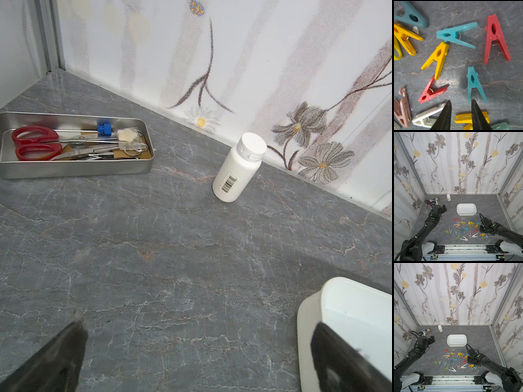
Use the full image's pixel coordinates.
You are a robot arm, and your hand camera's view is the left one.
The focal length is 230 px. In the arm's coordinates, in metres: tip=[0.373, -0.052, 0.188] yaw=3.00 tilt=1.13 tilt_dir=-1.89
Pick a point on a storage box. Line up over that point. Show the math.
Storage box: at (376, 318)
Going straight down, the gripper lands at: (134, 361)
Error right in the image ≈ 0.349 m
Error up in the image ≈ 0.054 m
Image right, in the arm's axes = (cos(yaw), sin(yaw)) = (cos(3.00), sin(3.00)) = (-0.990, 0.141)
Image up, in the arm's axes = (-sin(yaw), cos(yaw)) = (-0.141, -0.990)
Move = error right × image right + error up × image up = 0.349 × (-0.990, 0.141) + 0.054 × (-0.141, -0.990) = (-0.353, -0.004) m
Goal = tip + move = (0.373, -0.052) + (-0.353, -0.004) = (0.020, -0.056) m
Distance to move = √((-0.353)² + (-0.004)²) = 0.353 m
Lined up before moving (within 0.02 m)? 0.353 ≥ 0.02, so no
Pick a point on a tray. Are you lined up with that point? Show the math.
Tray: at (71, 171)
Going straight down, the gripper lands at: (134, 361)
Error right in the image ≈ -0.116 m
Error up in the image ≈ 0.203 m
Image right, in the arm's axes = (cos(yaw), sin(yaw)) = (cos(3.00), sin(3.00)) = (-0.990, 0.141)
Image up, in the arm's axes = (-sin(yaw), cos(yaw)) = (-0.141, -0.990)
Move = error right × image right + error up × image up = -0.116 × (-0.990, 0.141) + 0.203 × (-0.141, -0.990) = (0.086, -0.217) m
Goal = tip + move = (0.373, -0.052) + (0.086, -0.217) = (0.459, -0.269) m
Distance to move = √(0.086² + (-0.217)²) = 0.233 m
Lined up (within 0.02 m)? 0.233 ≥ 0.02, so no
